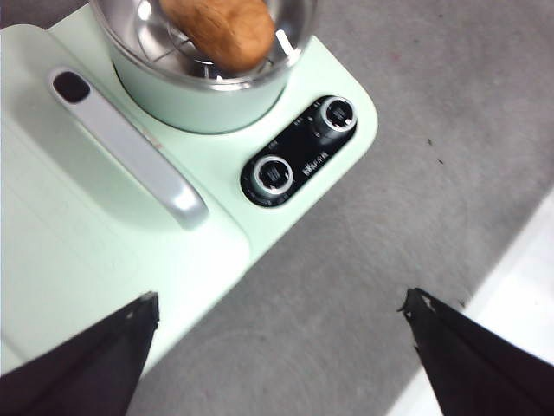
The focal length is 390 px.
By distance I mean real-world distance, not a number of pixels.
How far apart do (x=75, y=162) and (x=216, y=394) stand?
9.25 inches

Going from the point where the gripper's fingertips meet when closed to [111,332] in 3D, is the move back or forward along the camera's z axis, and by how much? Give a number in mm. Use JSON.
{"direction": "back", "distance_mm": 28}

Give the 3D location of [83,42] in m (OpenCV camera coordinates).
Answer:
(-0.162, -0.135, 0.321)

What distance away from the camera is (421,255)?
428 millimetres

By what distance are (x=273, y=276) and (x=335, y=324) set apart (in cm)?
7.9

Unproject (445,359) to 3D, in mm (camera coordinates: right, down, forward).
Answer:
(40, 37, 98)

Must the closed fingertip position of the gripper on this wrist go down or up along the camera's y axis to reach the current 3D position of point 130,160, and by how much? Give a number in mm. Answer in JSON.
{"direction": "up", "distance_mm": 61}

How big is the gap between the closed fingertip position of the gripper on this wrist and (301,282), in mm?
276

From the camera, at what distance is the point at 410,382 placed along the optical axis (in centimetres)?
40.2

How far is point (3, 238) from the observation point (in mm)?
267

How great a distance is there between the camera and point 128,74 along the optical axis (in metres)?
0.280

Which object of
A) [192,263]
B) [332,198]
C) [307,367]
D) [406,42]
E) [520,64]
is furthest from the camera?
[520,64]

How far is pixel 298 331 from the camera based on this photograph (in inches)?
15.22

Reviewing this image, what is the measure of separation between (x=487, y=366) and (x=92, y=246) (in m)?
0.265

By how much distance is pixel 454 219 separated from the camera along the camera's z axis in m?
0.444

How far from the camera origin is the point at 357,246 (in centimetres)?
41.4

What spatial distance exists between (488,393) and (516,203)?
45.0 centimetres

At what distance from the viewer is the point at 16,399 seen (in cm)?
7.0

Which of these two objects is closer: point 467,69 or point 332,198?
point 332,198

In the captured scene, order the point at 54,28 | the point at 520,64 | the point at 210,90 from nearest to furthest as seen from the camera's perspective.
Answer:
the point at 210,90 < the point at 54,28 < the point at 520,64

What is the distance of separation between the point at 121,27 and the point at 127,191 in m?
0.113

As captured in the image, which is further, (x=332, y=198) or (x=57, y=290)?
(x=332, y=198)

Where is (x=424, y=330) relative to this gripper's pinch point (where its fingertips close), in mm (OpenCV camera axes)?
(37, 4, -16)

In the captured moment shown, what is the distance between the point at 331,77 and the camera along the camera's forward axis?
1.233 ft

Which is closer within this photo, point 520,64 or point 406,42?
point 406,42

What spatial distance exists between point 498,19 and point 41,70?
520 millimetres

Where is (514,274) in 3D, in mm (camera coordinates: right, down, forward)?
(261, 75, 447)
